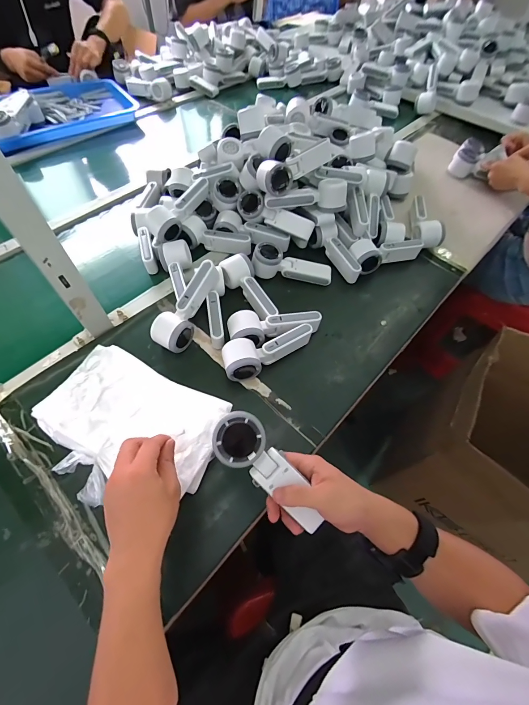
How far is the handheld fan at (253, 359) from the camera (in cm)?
54.2
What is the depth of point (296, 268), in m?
0.642
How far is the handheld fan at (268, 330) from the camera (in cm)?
57.1
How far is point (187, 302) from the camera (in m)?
0.537
